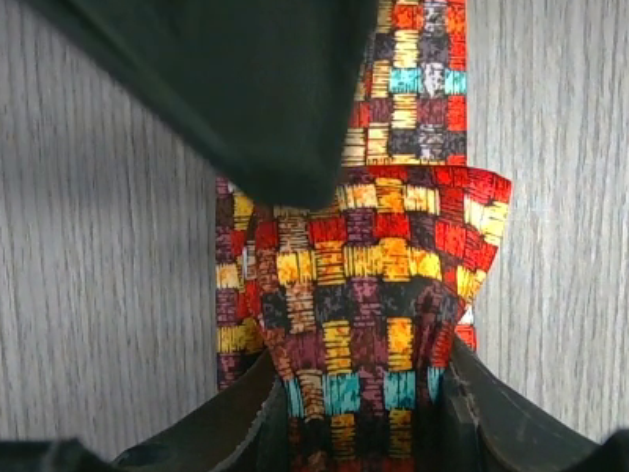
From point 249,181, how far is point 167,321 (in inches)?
3.12

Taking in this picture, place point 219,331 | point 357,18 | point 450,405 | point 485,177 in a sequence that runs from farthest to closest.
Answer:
point 219,331 → point 485,177 → point 450,405 → point 357,18

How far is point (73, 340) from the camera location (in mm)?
157

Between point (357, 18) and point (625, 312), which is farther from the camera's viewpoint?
point (625, 312)

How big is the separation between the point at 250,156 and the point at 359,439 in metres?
0.055

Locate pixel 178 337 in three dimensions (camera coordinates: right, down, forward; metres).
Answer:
(-0.033, 0.025, 0.156)

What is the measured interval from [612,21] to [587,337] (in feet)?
0.268

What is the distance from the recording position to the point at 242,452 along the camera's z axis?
7.6 cm

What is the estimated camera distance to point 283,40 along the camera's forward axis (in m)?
0.073

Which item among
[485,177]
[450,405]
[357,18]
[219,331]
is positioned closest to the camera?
[357,18]

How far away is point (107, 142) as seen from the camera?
15.4 centimetres

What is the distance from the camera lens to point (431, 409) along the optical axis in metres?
0.091

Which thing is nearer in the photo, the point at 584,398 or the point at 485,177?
the point at 485,177

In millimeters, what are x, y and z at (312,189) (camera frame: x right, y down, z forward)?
(0, -6, 88)

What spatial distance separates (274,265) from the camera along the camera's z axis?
0.366 feet

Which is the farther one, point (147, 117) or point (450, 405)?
point (147, 117)

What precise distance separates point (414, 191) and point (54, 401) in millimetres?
105

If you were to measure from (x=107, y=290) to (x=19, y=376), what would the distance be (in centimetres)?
3.0

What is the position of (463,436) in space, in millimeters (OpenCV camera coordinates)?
(20, 27, 81)

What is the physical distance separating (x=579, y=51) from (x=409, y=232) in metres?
0.079

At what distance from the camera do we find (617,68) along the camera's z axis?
0.151 meters

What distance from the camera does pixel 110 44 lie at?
0.237ft

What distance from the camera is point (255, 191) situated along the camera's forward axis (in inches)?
3.49
